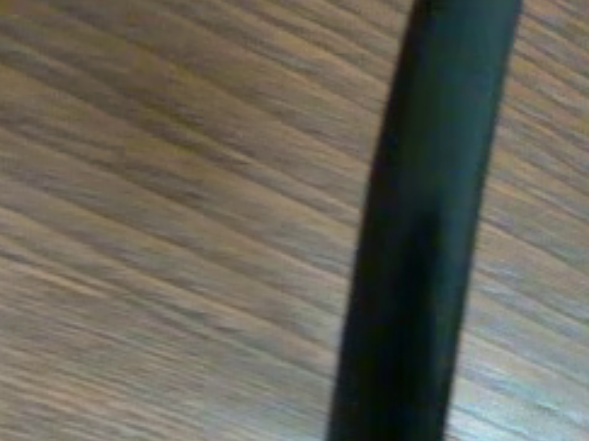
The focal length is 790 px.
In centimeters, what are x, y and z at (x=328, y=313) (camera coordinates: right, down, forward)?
(0.6, 1.6, 13.1)

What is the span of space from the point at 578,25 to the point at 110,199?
0.077 metres

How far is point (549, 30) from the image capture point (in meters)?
0.123

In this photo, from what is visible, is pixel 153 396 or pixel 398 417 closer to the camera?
pixel 398 417

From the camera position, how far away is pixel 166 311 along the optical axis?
12.9cm

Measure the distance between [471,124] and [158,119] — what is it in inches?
2.84

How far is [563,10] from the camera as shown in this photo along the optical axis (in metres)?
0.122

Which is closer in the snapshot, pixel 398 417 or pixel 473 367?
pixel 398 417

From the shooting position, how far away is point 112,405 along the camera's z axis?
0.433 ft

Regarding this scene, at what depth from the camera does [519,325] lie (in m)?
0.135

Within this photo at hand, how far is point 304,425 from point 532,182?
2.24 inches

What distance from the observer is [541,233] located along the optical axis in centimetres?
13.1

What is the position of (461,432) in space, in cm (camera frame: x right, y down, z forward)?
(3.1, 3.9, 13.9)

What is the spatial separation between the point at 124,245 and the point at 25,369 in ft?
0.087

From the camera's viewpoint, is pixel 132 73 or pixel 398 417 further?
pixel 132 73

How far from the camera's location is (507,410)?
0.139 metres

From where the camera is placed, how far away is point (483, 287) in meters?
0.133

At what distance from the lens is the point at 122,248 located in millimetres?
126

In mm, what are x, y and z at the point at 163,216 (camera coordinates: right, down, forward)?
(-20, 0, 125)

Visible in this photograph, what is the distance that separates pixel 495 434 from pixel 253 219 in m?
0.060

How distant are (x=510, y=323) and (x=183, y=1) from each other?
0.075 metres
